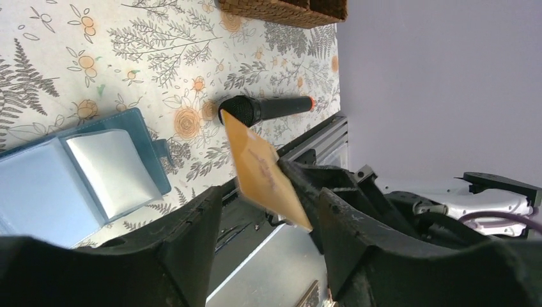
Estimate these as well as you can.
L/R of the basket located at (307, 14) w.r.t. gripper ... Right
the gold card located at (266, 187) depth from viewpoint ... 15.4 cm
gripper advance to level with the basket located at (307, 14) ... 34.8 cm
